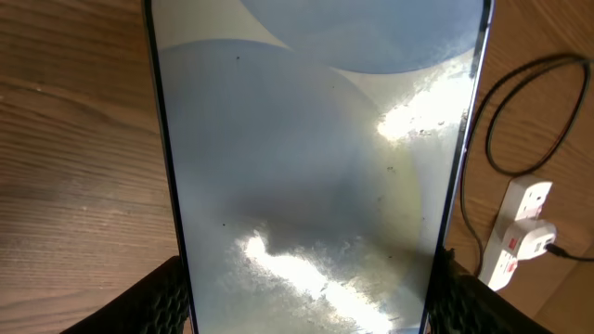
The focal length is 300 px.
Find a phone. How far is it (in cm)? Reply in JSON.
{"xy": [316, 91], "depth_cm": 7.0}
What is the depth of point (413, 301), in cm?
9.2
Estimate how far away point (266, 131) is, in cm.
7.4
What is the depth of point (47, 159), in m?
0.204
